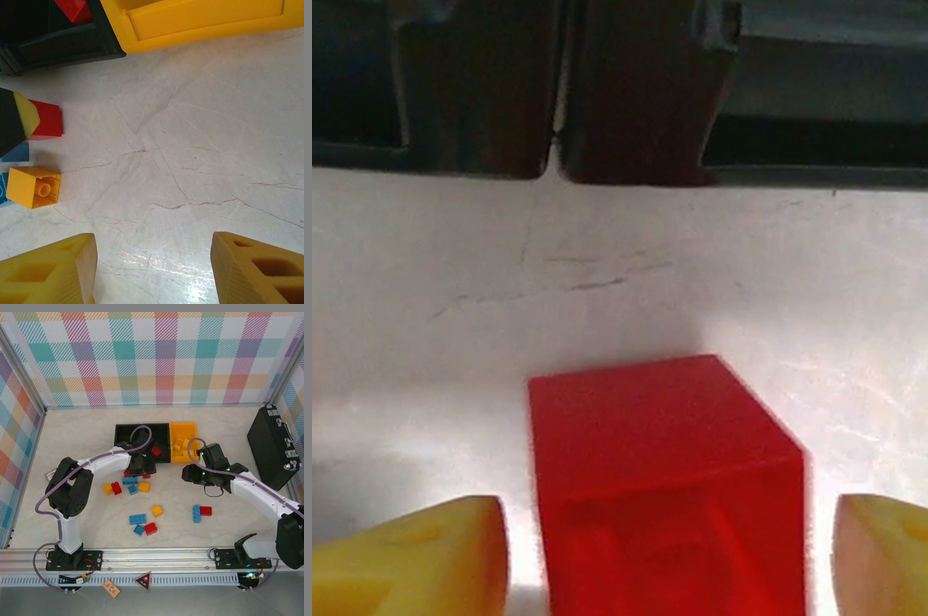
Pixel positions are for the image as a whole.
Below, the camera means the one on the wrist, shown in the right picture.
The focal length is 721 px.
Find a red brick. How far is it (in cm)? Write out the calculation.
Position in the image: (660, 481)
Edges: (543, 539), (806, 519)
Size in the image = sqrt((806 - 543)^2 + (539 - 519)^2) = 264 px
Physical size ≈ 2.9 cm
Distance from the camera = focal length * physical size / size in the image = 721 * 2.9 / 264 = 7.9 cm
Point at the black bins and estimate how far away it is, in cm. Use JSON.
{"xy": [638, 43], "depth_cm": 6.3}
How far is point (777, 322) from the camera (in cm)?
12.6
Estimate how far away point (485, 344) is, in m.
0.12
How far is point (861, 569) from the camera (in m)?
0.08
